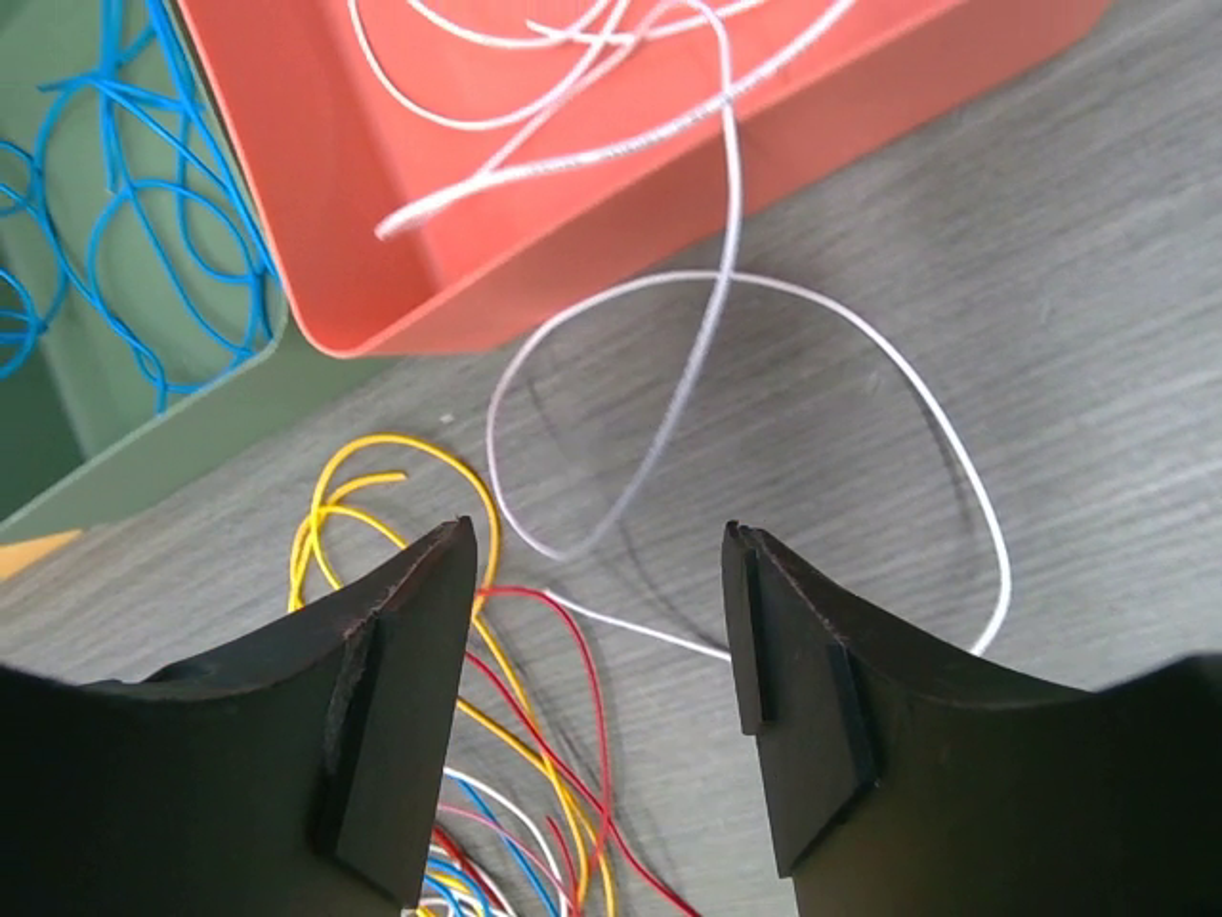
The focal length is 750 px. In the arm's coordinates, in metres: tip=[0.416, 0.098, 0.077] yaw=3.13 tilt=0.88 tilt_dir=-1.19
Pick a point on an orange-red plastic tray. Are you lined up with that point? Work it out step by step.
Orange-red plastic tray: at (335, 211)
Going straight down, the gripper lands at: (695, 508)
Offset right in the picture ~ -0.085 m
Offset up in the picture ~ 0.077 m
Picture right, in the arm's axes = (cos(yaw), sin(yaw)) = (cos(3.13), sin(3.13)) = (-1.000, 0.012)
Picture up, in the arm's axes = (-sin(yaw), cos(yaw)) = (-0.012, -1.000)
Move = offset right * picture right + offset up * picture up = -0.085 * (-1.000, 0.012) + 0.077 * (-0.012, -1.000) = (0.084, -0.078) m
Goal = tip + move = (0.416, 0.098) + (0.084, -0.078) = (0.500, 0.020) m
Distance to move = sqrt(0.084**2 + (-0.078)**2) = 0.115 m
Lined up (within 0.02 m)? 0.115 >= 0.02, so no
